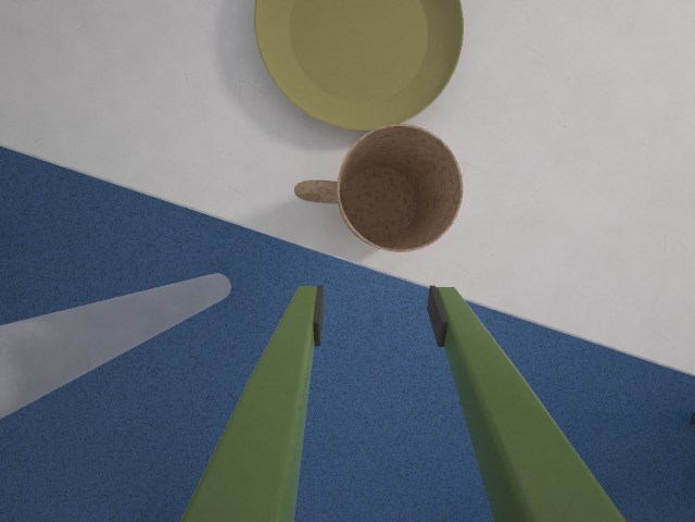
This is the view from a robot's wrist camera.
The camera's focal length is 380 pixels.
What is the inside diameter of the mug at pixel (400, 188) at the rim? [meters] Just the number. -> 0.09
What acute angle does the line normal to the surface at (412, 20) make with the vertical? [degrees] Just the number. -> 0
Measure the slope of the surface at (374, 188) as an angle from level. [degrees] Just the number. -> 0
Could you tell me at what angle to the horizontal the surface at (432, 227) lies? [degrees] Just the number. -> 86
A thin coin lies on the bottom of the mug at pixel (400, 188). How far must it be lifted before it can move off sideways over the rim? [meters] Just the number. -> 0.09
